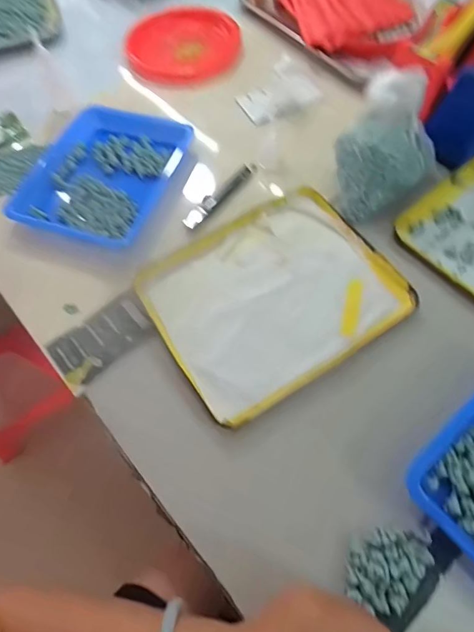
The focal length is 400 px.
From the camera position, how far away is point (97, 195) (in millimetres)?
502

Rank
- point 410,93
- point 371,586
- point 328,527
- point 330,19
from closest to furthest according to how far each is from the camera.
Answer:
point 371,586
point 328,527
point 410,93
point 330,19

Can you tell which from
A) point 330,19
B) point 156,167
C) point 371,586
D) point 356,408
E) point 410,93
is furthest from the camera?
point 330,19

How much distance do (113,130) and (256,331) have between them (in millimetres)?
358

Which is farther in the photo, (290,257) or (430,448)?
(290,257)

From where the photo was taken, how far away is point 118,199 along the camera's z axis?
0.501 metres

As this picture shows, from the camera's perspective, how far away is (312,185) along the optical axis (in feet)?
1.677

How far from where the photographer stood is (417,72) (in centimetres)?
43.2

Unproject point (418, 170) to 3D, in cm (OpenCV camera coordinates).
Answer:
(20.7, -16.6, 46.3)

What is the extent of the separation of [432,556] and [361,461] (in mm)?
83

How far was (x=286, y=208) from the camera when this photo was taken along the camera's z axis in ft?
1.543

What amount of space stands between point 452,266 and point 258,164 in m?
0.267

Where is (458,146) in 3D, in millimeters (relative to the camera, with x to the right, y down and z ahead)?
(265, -203, 487)

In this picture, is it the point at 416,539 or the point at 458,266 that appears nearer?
the point at 416,539

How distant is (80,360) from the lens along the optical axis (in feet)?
1.345

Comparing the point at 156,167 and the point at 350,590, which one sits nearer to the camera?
the point at 350,590

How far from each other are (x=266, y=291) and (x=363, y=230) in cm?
13.9

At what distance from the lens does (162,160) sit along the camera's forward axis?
53.0 cm

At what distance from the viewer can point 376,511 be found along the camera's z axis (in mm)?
328

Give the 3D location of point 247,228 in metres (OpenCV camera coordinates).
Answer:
(0.012, -0.101, 0.465)

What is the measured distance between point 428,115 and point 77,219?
446mm

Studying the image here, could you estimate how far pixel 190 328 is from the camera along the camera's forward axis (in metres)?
0.411

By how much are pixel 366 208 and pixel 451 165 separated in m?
0.138
